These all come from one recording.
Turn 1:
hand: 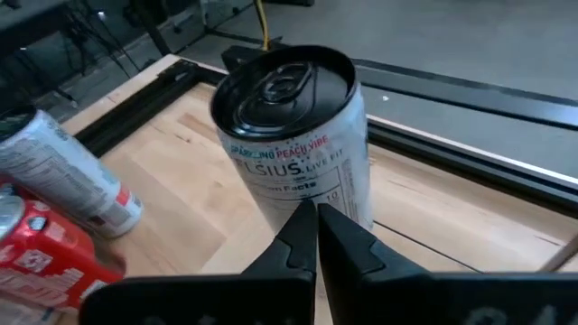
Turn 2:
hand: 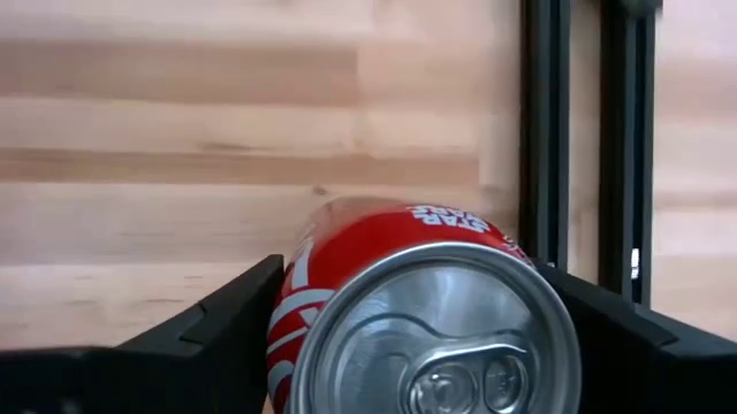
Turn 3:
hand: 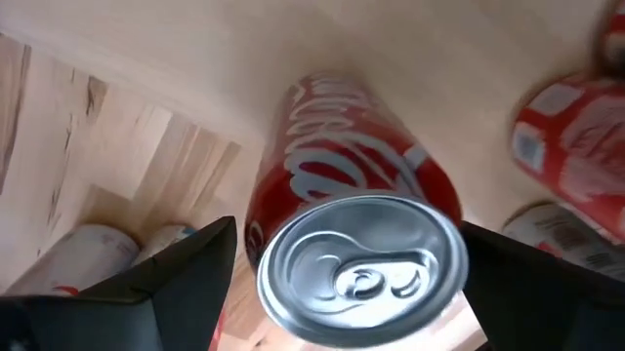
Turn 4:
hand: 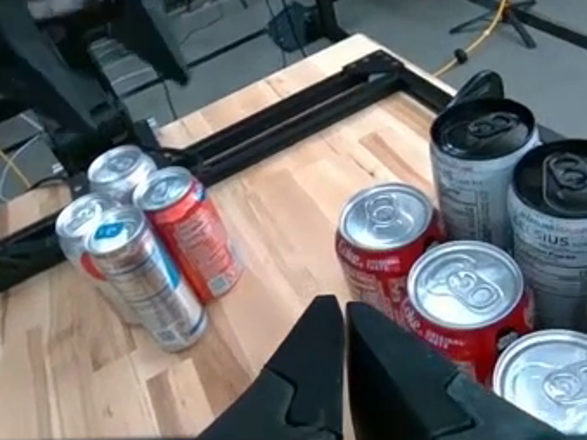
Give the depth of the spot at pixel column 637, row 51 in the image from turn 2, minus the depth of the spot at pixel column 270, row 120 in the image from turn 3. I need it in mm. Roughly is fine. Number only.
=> 35
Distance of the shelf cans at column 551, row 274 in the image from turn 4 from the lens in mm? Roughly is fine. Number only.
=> 267
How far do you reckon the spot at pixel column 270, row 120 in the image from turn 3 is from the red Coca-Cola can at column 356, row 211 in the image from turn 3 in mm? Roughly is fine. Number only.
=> 126
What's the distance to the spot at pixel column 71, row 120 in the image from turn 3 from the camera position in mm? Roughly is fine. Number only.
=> 226
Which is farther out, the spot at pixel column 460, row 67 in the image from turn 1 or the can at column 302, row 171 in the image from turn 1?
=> spot at pixel column 460, row 67 in the image from turn 1
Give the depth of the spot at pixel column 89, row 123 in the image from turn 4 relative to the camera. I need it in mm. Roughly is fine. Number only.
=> 303
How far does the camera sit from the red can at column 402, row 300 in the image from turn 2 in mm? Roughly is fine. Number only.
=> 71
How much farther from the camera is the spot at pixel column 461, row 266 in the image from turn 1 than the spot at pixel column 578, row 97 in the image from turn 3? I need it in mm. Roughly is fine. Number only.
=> 81
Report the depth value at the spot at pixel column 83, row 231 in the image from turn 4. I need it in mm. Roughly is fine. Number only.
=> 467
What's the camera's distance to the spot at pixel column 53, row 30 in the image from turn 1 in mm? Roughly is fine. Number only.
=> 708
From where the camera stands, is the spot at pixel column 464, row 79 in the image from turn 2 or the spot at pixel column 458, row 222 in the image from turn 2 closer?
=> spot at pixel column 458, row 222 in the image from turn 2
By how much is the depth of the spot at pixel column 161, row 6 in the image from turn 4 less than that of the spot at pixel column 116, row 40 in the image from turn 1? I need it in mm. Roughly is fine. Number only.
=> 2582
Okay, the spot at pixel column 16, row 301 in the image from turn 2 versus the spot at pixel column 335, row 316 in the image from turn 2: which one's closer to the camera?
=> spot at pixel column 335, row 316 in the image from turn 2
